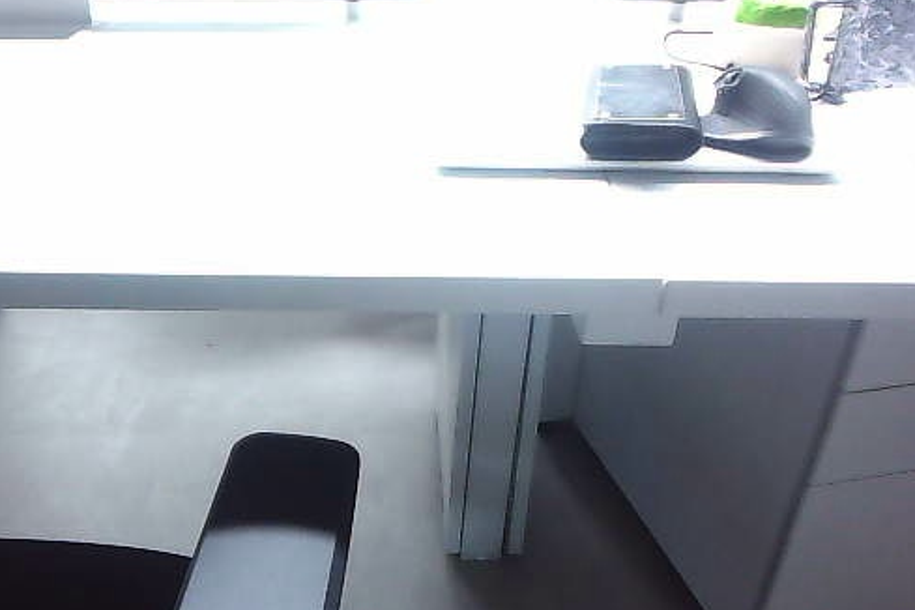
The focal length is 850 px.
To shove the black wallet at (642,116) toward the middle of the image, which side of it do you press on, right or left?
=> right
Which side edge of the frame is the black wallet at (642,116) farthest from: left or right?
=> left
